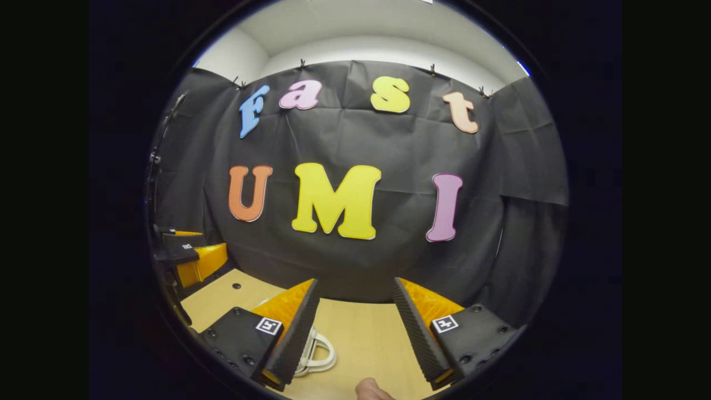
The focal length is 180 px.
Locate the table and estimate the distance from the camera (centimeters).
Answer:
[361,333], 47.3 centimeters

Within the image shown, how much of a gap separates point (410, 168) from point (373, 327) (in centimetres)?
73.0

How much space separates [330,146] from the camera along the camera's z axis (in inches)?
26.59

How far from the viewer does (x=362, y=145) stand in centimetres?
67.1

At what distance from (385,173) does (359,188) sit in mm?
120

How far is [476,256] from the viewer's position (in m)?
0.680

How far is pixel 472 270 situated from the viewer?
26.84 inches

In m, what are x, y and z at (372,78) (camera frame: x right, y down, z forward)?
(0.077, -0.719, 0.672)

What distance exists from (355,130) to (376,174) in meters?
0.237

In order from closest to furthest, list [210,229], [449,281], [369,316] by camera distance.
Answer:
1. [369,316]
2. [449,281]
3. [210,229]

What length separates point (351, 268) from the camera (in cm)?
66.1

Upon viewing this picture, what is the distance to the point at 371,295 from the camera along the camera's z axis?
26.83 inches

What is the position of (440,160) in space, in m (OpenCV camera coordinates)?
(0.348, -0.203, 0.652)

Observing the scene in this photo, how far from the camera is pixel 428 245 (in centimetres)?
64.7

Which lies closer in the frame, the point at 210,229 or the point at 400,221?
the point at 400,221

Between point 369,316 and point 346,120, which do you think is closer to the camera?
point 369,316

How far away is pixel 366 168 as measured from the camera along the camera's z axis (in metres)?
0.659

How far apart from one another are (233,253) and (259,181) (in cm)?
50.3
